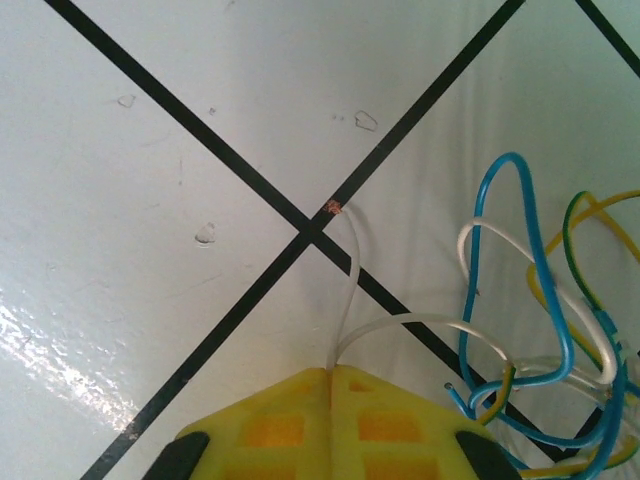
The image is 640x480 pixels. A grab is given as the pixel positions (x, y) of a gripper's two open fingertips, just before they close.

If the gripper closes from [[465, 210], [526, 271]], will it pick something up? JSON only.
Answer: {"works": true}

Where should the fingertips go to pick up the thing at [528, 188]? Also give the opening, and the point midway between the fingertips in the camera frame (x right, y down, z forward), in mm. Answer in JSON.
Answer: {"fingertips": [[484, 179], [551, 249]], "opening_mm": 27, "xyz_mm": [52, -8, 102]}

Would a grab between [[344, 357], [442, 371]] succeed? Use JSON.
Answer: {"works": false, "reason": "misses"}

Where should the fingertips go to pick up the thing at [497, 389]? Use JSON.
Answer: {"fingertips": [[461, 369], [547, 385]]}

